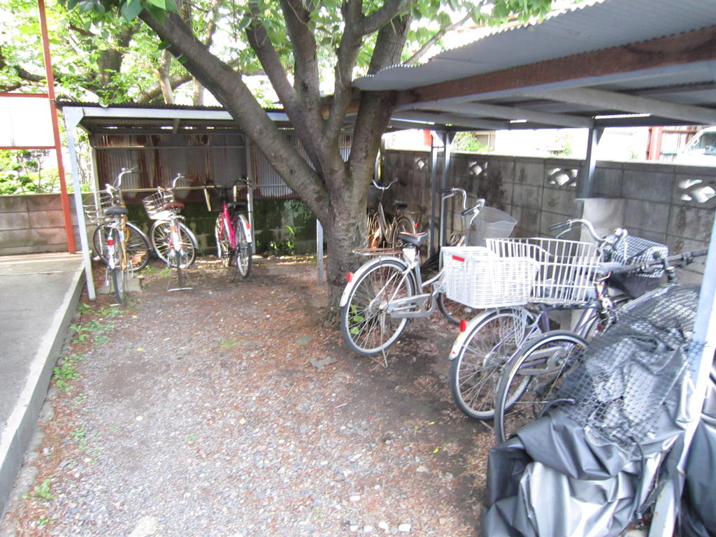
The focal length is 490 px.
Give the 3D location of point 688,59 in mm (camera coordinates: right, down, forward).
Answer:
(1398, -883, 2094)

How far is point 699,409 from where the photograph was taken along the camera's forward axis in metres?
2.05

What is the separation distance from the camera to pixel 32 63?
8.81m

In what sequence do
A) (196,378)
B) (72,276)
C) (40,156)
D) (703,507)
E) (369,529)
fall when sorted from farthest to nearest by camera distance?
(40,156), (72,276), (196,378), (369,529), (703,507)

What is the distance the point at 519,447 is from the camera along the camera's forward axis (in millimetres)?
2174

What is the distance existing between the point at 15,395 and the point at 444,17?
453 cm

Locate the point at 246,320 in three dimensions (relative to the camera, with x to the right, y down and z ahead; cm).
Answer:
(-117, 55, 520)

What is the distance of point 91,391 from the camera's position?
3736mm

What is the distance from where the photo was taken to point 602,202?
13.2 feet

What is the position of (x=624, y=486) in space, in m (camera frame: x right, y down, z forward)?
(1.10, 0.90, 2.05)

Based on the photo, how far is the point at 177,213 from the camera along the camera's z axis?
7.21 meters

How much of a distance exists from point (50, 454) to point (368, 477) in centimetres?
193

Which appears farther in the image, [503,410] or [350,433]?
[350,433]

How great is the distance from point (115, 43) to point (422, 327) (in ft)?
24.2

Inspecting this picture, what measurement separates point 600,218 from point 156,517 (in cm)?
375

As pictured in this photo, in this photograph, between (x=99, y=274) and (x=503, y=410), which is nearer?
(x=503, y=410)

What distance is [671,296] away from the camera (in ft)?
7.98

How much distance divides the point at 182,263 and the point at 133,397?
3.45 m

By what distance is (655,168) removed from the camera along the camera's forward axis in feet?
12.5

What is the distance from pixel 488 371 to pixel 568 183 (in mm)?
2196

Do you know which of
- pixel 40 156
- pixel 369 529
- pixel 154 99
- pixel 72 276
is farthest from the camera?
pixel 154 99

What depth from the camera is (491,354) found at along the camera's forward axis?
326 cm

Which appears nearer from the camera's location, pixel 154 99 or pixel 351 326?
pixel 351 326
